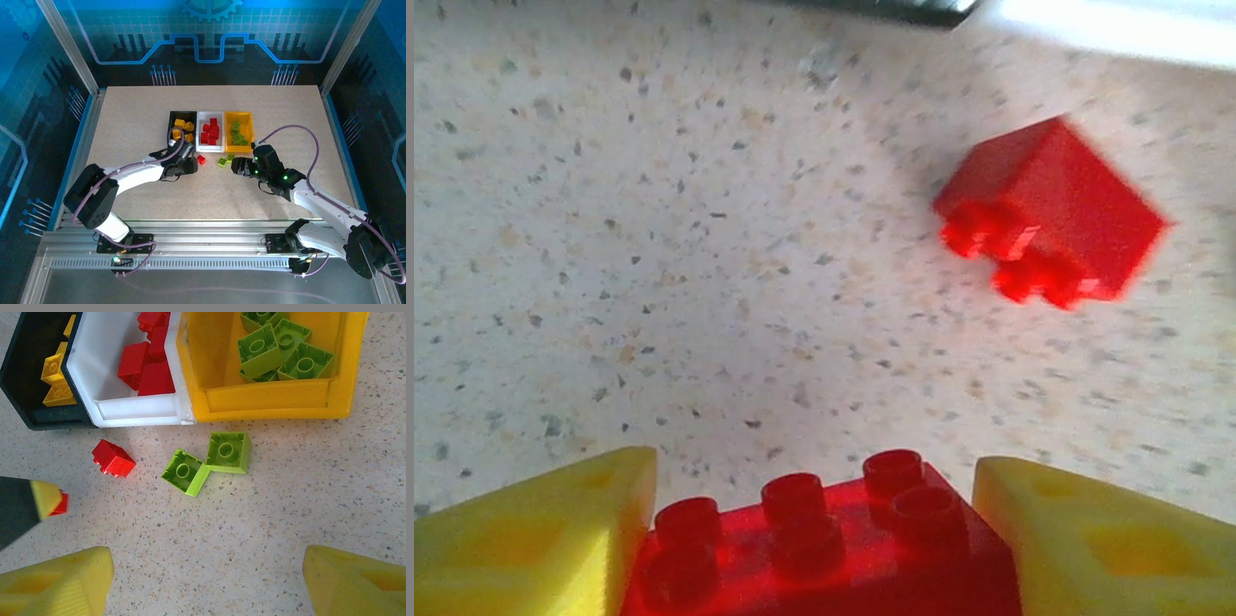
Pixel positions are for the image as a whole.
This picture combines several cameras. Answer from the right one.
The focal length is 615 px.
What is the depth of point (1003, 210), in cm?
11.2
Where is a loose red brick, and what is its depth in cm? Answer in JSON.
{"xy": [1052, 211], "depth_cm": 11.0}
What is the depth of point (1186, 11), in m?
0.11
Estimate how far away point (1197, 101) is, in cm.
15.5
